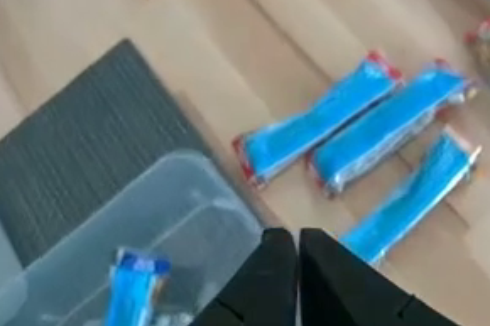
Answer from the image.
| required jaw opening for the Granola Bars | 1.2in |
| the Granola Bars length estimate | 4.7in |
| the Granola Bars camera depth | 15.1in |
